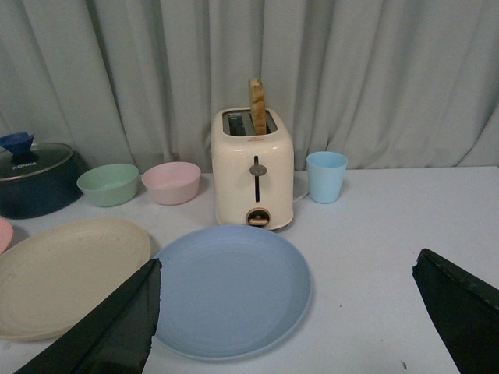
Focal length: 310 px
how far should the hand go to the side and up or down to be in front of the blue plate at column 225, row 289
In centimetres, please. 4.2 left, then 25.9 down
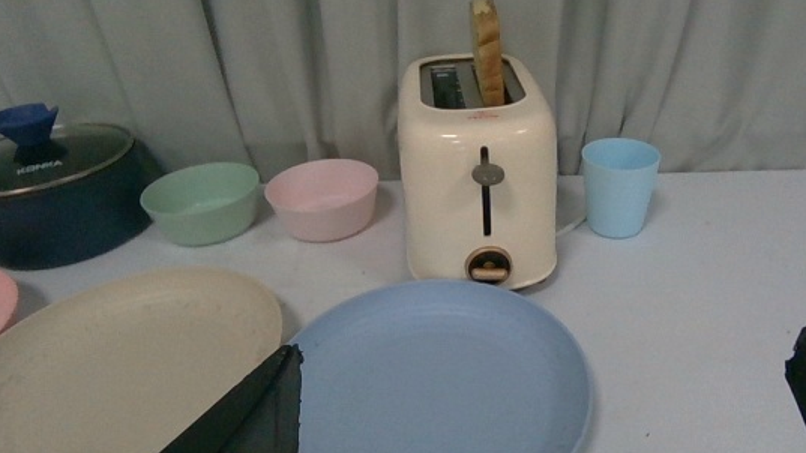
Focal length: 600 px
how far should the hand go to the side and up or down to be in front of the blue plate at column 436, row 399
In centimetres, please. 3.6 left, then 25.8 down
